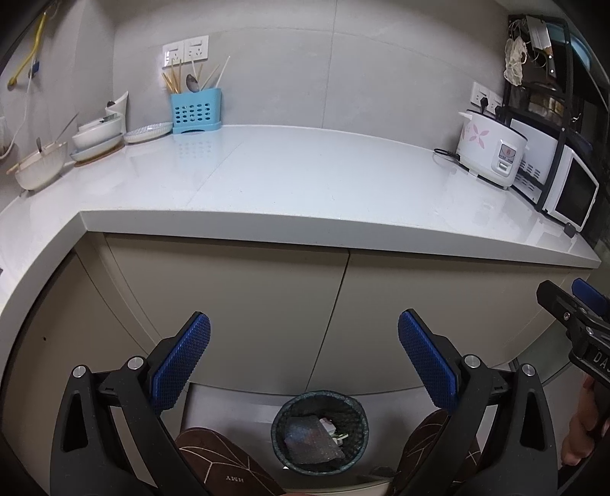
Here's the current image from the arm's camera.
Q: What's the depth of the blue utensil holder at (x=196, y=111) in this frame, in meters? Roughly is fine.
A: 0.54m
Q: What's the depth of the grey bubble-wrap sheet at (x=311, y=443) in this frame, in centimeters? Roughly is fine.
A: 61cm
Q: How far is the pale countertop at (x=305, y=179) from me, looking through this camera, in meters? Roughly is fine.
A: 0.32m
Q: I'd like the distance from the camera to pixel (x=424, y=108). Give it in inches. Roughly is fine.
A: 23in
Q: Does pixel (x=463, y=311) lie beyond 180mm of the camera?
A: Yes
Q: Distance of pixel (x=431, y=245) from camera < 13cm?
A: No
